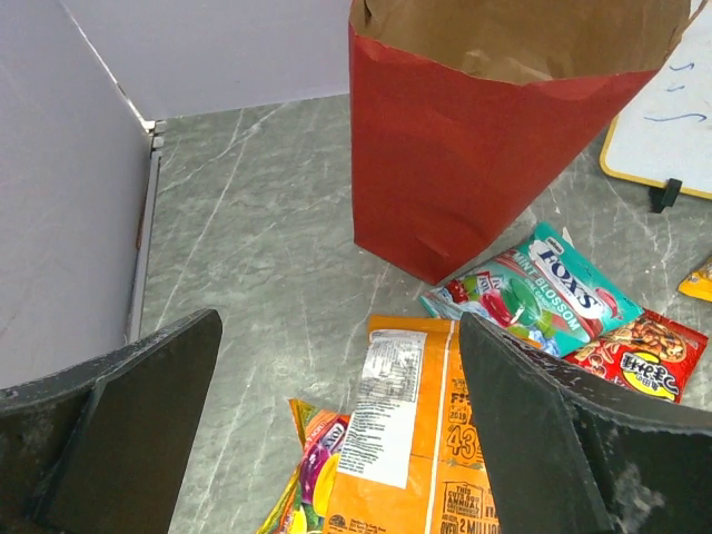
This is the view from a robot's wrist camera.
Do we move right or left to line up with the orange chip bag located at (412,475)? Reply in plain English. Right, judging by the image.
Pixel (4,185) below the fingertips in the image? No.
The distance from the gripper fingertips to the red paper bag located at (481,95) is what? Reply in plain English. Around 199 mm, I'd say.
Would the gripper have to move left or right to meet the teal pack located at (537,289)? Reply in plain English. It's right for the teal pack located at (537,289).
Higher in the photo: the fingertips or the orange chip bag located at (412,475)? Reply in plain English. The fingertips are higher in the photo.
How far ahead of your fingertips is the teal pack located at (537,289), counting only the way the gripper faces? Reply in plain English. 190 mm from the fingertips.
